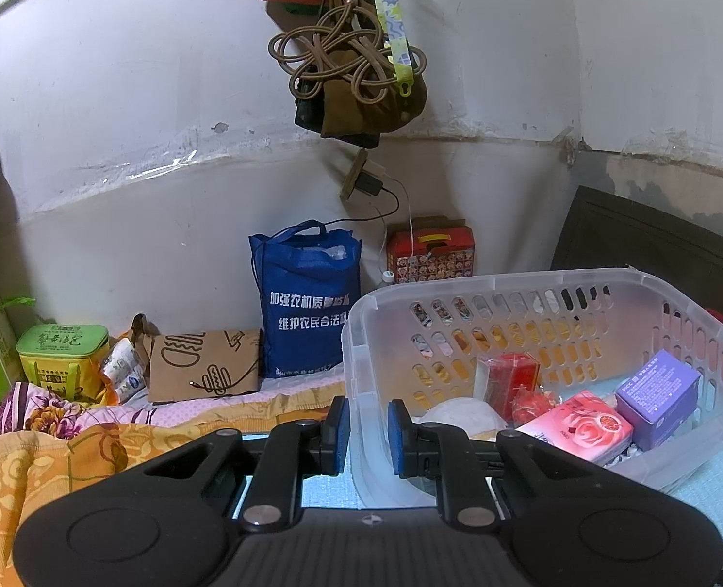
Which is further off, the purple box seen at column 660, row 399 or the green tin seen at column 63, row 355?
the green tin
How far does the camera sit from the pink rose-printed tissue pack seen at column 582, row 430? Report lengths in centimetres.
about 18.3 centimetres
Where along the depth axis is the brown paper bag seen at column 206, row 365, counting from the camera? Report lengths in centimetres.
about 83.9 centimetres
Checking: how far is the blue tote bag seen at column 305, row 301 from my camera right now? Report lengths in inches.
about 32.3 inches
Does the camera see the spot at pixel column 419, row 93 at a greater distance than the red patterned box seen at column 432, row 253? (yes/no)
no
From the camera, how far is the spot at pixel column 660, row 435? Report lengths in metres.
about 0.153 metres
